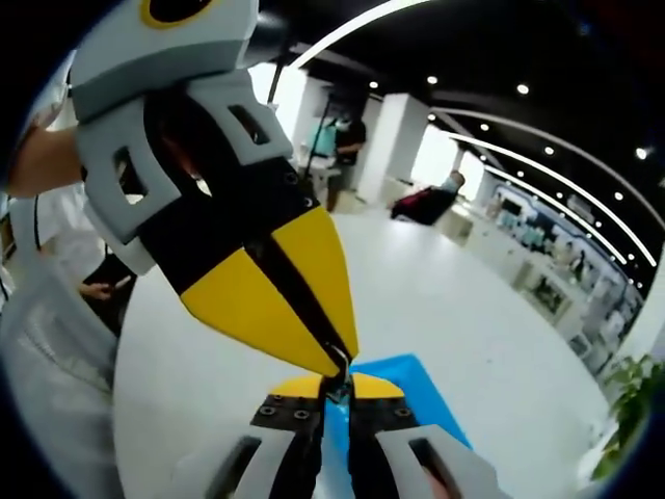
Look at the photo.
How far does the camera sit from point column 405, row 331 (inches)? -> around 14.4 in
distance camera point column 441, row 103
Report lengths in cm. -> around 286.6 cm
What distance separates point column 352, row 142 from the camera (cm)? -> around 208.8 cm
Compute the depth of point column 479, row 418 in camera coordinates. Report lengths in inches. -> around 8.6 in
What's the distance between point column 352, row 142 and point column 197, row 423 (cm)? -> around 244.5 cm
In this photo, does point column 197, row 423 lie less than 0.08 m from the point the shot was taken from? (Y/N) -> N
